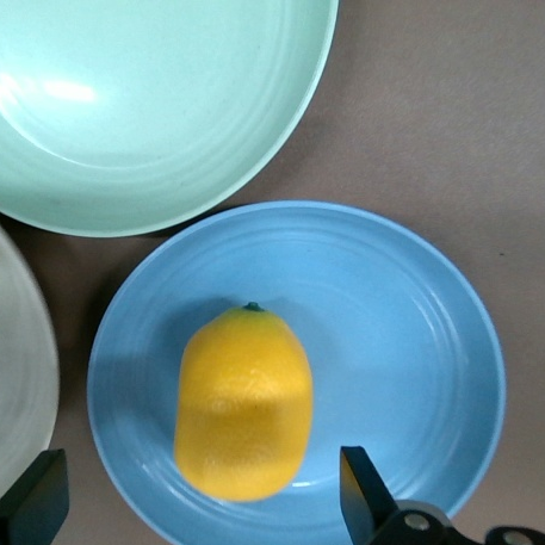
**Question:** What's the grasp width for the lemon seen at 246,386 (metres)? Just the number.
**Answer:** 0.055

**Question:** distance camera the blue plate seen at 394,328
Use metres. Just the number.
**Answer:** 0.224

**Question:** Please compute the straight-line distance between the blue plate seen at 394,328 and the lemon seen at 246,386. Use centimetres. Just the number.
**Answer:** 8.7

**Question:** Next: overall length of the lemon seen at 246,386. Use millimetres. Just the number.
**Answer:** 83

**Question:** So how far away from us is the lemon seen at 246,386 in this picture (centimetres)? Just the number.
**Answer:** 18.1

